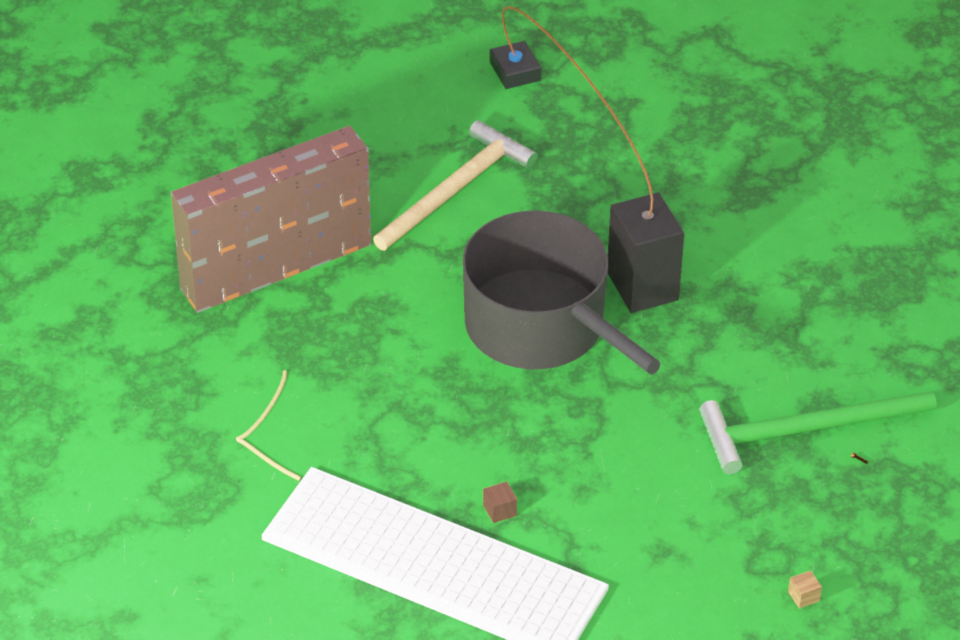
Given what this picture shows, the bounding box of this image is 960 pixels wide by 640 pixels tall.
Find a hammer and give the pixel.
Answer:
[458,180]

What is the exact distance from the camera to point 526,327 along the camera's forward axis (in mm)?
3730

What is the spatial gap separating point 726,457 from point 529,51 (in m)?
0.855

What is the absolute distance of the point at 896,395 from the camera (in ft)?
12.348

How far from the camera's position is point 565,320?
12.240ft

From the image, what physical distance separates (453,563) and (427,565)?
0.033 metres

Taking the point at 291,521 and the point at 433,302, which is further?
the point at 433,302

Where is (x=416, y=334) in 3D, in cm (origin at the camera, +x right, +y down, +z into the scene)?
(-8.8, 2.0, 383.7)

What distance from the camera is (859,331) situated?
151.47 inches

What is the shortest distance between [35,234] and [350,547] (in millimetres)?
758

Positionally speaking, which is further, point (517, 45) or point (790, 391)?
point (517, 45)

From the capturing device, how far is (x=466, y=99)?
418.0 cm

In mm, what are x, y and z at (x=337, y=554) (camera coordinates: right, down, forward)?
(-183, 301, 3541)

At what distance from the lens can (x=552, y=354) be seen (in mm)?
3773

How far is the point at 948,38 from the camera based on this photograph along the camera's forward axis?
4.288 metres

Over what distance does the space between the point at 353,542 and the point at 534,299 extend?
1.684 ft

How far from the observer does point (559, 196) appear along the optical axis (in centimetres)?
403.3
